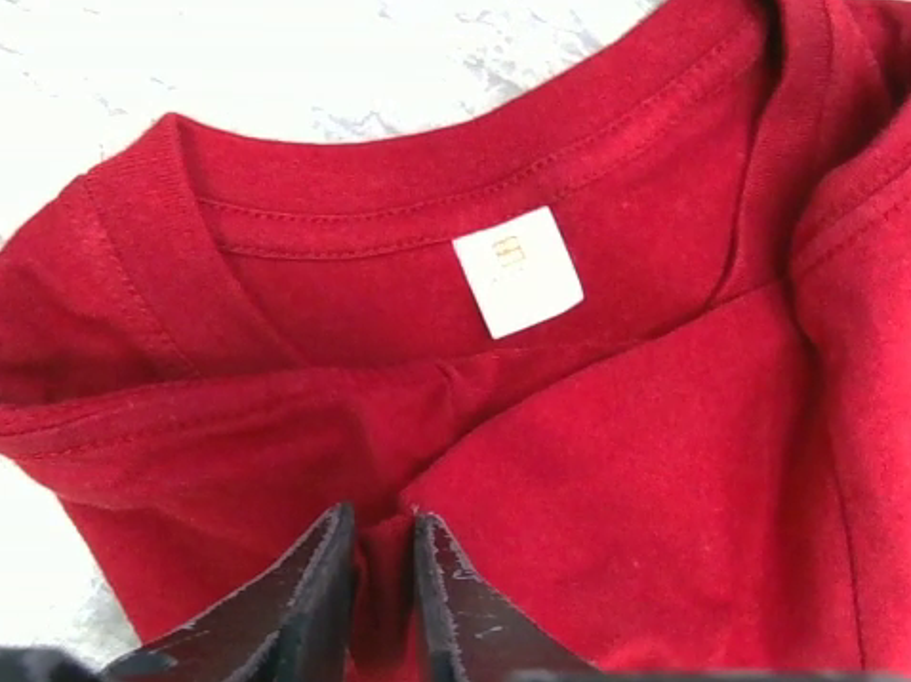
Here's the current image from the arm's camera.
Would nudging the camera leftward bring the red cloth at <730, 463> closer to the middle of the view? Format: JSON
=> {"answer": "no"}
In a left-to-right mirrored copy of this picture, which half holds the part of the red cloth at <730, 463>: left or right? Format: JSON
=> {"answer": "left"}
